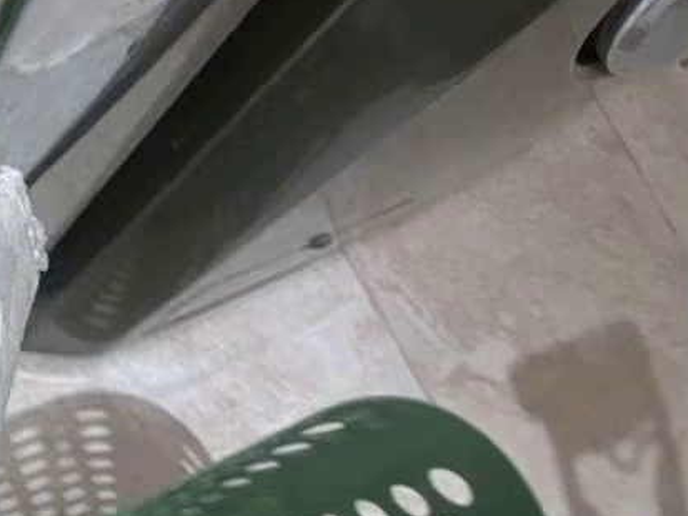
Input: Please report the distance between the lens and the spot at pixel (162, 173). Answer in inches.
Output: 17.1
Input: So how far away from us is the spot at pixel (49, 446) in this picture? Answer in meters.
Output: 0.646
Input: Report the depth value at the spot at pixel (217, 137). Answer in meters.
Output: 0.402
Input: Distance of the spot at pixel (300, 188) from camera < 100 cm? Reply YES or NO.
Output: YES.
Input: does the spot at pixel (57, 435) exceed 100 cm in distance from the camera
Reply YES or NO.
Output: NO.
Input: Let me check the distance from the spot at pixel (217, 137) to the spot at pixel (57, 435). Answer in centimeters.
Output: 31.9
